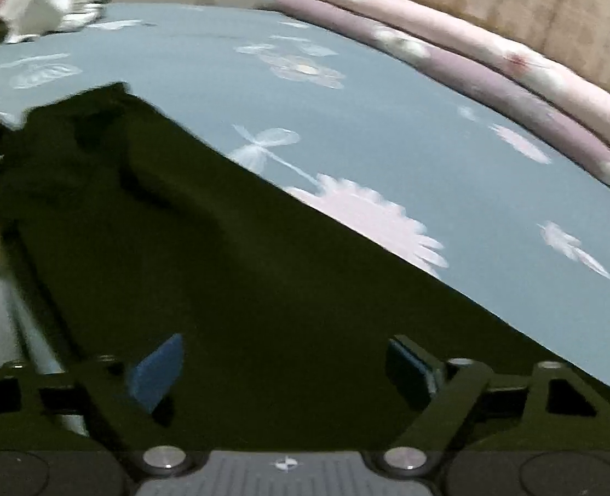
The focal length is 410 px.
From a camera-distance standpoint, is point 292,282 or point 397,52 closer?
point 292,282

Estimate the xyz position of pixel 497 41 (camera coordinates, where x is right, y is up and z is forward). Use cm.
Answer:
(53.3, 55.9, 93.0)

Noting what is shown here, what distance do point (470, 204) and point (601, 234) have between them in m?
0.279

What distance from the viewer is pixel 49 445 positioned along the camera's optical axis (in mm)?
51

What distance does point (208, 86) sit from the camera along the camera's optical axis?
0.510 meters

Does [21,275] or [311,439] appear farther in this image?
[21,275]

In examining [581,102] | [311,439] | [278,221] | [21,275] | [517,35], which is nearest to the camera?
[311,439]

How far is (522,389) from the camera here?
0.258 ft

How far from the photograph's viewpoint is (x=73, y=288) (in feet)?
0.676

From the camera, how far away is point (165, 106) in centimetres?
43.3

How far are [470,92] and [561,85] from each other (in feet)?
0.843

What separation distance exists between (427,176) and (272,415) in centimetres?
35.9

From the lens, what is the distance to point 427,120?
0.644 m

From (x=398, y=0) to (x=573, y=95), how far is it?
2.059 ft

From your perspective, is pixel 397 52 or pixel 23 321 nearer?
pixel 23 321

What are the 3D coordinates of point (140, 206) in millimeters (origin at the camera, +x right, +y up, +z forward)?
(-118, 30, 276)

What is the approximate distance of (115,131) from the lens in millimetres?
309

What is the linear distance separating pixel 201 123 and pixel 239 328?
27.4 centimetres

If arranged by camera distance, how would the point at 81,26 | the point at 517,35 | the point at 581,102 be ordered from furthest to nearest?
the point at 517,35 > the point at 581,102 > the point at 81,26

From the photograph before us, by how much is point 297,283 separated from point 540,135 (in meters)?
0.918

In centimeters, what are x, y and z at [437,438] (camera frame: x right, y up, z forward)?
(2.3, -3.2, 6.2)

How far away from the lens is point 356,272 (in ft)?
0.886

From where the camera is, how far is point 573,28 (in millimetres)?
1660
